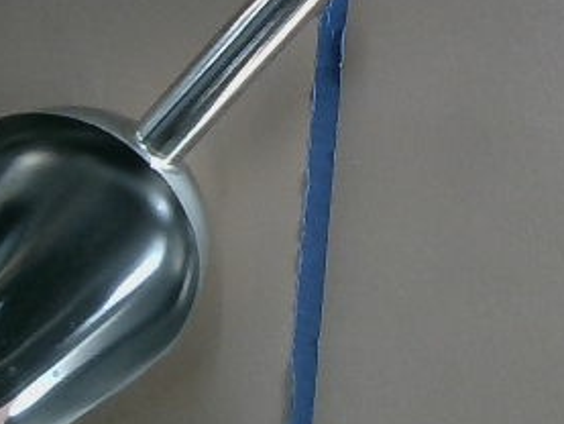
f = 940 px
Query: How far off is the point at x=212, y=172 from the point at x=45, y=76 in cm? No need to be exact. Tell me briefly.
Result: About 7cm, straight-line.
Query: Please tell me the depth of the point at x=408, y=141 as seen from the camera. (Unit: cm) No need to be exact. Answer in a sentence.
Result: The depth is 35cm.
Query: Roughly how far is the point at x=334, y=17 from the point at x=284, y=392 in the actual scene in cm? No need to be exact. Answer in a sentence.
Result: I get 14cm.
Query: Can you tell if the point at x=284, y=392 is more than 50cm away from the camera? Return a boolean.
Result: False
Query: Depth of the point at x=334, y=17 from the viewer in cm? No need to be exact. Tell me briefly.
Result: Roughly 34cm from the viewpoint.
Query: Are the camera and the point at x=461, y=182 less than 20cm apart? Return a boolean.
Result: False
